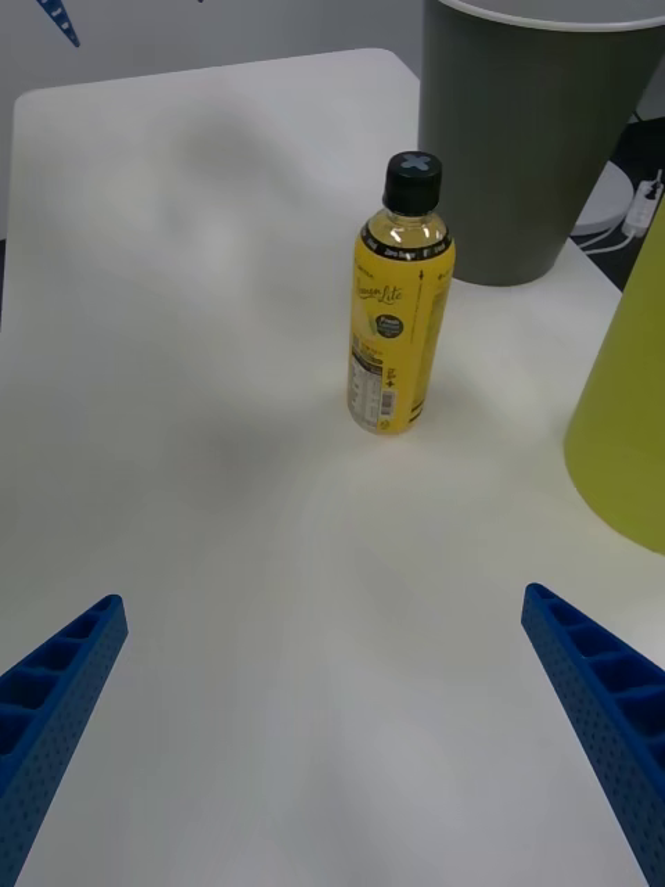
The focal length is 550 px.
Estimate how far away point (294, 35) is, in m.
1.58
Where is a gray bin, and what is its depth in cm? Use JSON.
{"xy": [532, 140], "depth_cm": 42.2}
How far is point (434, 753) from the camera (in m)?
0.31
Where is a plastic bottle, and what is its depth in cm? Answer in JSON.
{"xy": [399, 301], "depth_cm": 33.4}
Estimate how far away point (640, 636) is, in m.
0.35
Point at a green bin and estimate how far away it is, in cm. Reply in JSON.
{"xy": [628, 431], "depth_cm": 34.3}
